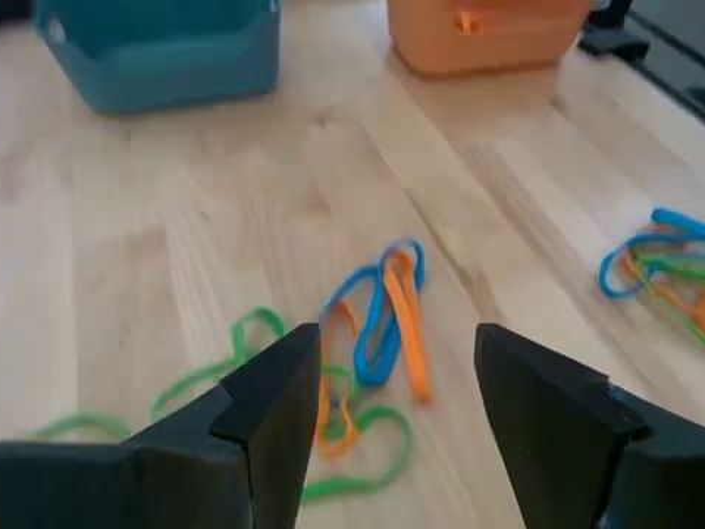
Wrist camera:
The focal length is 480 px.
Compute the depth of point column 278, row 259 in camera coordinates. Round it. 10 in.
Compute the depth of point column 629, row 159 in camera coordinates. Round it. 12 in.
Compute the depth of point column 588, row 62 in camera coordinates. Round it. 15 in.
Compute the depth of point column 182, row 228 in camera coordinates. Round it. 11 in.
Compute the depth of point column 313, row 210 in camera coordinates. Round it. 11 in.
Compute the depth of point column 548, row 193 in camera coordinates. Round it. 11 in.
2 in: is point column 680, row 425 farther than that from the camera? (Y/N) Y
